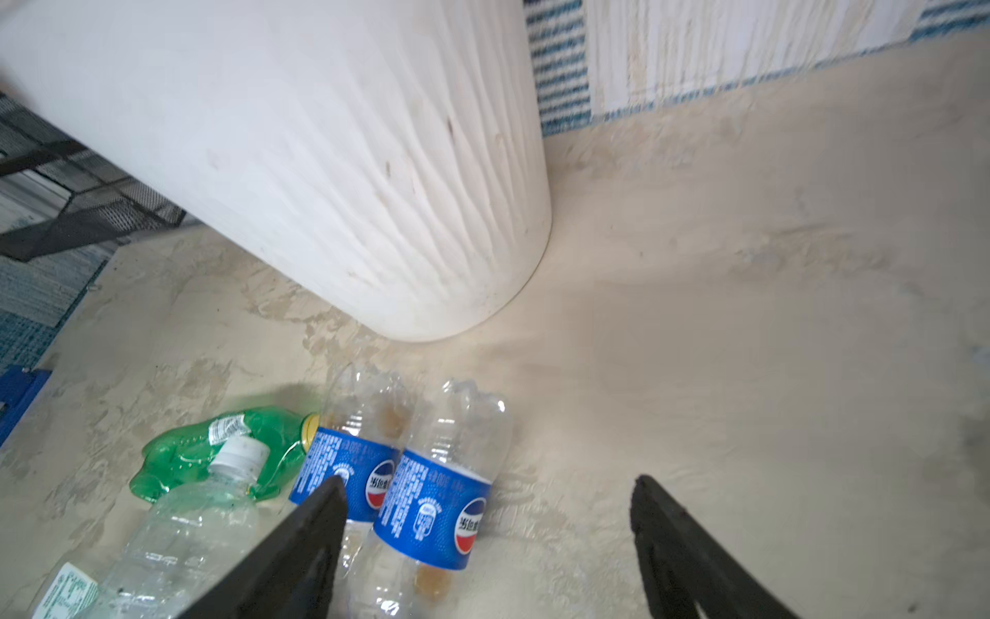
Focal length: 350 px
To get the crushed green bottle seen at 180,452 sliding toward the blue-labelled bottle seen at 417,547, which side of it do I hit, right or left, camera view? Answer: left
Which should a helper touch first if told to work through the objects from right to left in this photo, the blue-labelled bottle seen at 417,547 or the crushed green bottle seen at 180,452? Answer: the blue-labelled bottle
